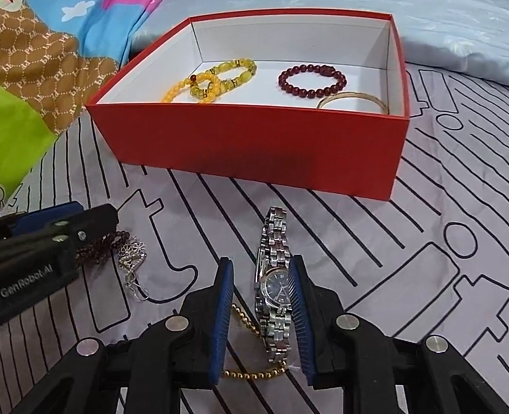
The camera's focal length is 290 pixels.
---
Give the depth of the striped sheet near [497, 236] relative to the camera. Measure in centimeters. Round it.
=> approximately 14 centimetres
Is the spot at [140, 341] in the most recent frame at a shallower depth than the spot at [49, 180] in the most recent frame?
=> yep
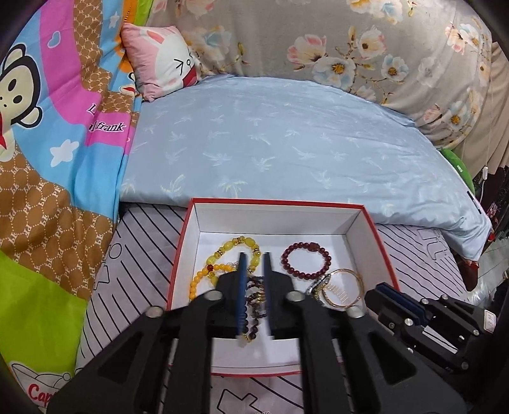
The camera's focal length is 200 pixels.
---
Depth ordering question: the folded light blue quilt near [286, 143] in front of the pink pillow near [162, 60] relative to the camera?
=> yep
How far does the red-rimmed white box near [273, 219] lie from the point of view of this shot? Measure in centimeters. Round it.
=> approximately 25 centimetres
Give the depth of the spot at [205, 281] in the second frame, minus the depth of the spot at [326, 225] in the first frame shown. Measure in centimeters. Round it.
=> 4 centimetres
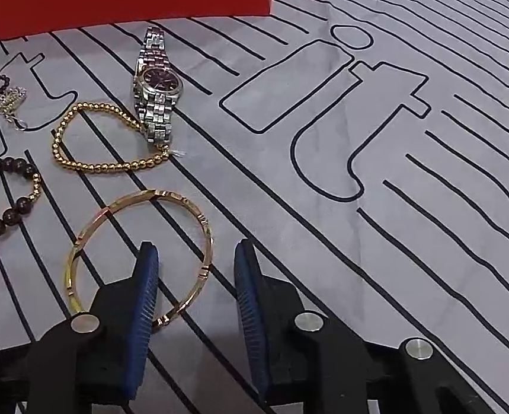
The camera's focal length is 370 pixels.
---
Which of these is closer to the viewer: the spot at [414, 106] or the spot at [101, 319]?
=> the spot at [101, 319]
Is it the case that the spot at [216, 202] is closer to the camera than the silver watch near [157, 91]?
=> yep
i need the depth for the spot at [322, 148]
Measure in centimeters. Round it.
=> approximately 16 centimetres
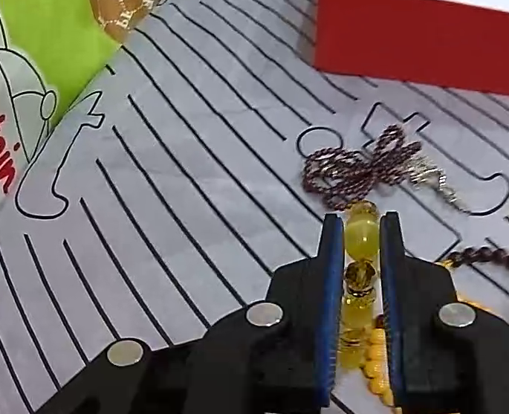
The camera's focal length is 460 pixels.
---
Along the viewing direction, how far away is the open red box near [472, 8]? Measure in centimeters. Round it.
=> approximately 22 centimetres
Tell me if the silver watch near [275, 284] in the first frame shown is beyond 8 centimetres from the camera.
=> yep
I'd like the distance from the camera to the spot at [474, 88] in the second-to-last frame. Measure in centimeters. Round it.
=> approximately 17 centimetres
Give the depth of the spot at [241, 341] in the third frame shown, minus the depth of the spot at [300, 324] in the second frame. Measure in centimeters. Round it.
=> 6 centimetres
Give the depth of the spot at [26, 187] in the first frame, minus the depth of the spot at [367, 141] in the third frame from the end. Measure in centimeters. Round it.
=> -22 centimetres
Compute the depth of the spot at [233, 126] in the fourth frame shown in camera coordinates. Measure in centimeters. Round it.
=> approximately 26 centimetres
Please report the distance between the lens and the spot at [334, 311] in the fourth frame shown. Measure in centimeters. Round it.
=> approximately 8 centimetres
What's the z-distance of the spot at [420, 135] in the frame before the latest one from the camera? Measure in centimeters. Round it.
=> approximately 16 centimetres
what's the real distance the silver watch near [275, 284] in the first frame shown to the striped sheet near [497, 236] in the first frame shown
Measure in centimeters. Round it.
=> approximately 15 centimetres
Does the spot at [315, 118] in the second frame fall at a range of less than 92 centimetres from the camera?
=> yep
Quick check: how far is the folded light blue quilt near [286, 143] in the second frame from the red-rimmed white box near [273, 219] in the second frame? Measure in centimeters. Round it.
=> approximately 21 centimetres
